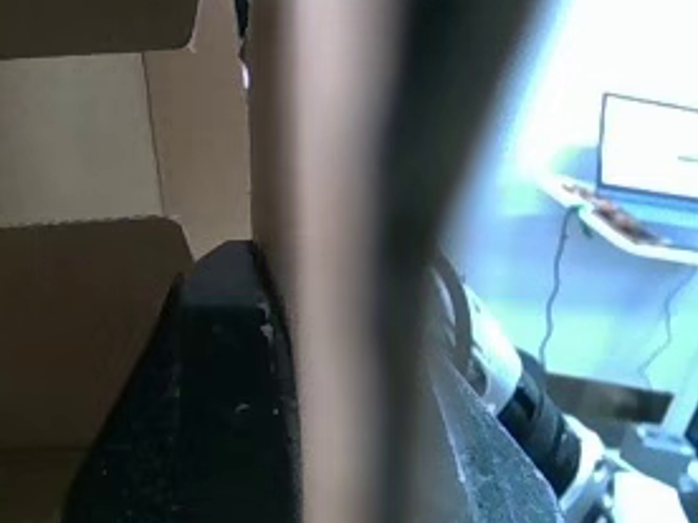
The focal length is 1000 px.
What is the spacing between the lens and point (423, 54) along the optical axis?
5.6 centimetres

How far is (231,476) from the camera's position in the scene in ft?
0.221

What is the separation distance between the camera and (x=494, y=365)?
0.356m

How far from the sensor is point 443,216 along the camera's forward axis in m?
0.060

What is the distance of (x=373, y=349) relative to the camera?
62mm

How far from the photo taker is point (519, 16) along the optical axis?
0.204ft

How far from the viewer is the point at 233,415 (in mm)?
71

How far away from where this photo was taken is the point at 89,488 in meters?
0.065

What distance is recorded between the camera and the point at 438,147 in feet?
0.187
